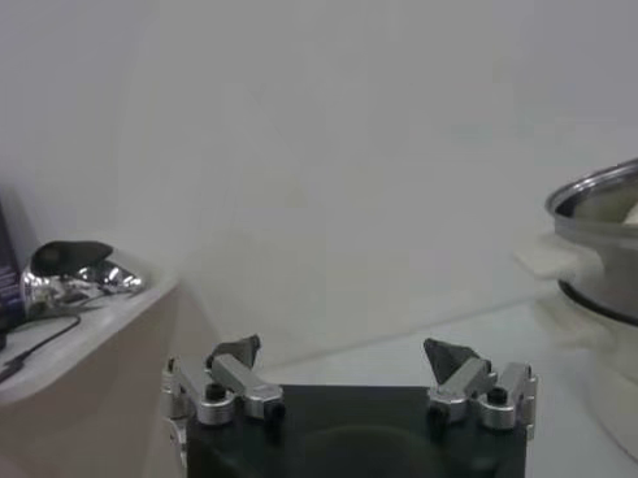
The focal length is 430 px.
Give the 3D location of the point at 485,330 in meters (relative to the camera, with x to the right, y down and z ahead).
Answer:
(0.253, 0.139, 0.641)

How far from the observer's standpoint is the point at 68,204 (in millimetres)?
719

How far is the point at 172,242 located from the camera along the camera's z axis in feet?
2.347

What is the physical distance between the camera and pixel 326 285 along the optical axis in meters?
0.705

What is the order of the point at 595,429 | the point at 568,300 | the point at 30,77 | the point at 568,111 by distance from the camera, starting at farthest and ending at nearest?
the point at 30,77, the point at 568,111, the point at 595,429, the point at 568,300

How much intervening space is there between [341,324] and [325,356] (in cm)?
6.1

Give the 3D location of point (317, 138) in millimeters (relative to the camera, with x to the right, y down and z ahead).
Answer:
(-2, -154, 659)

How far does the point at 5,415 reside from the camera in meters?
0.822

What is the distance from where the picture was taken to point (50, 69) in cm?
67.7

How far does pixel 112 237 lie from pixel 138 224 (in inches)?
2.08

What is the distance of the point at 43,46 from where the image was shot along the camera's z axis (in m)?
0.670

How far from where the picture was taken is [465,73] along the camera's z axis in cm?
62.1

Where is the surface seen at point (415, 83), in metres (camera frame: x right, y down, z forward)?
(0.143, -0.230, 0.630)

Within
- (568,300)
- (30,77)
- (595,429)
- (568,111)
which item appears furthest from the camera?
(30,77)

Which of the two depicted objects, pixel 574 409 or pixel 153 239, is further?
pixel 153 239

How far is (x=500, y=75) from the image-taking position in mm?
617

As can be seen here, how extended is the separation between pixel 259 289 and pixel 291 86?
0.327 m

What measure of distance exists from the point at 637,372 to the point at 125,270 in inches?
25.64

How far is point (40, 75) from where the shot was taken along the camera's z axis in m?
0.680

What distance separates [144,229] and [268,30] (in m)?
0.371

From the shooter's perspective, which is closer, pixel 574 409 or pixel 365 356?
pixel 574 409

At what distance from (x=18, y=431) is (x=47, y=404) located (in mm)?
92
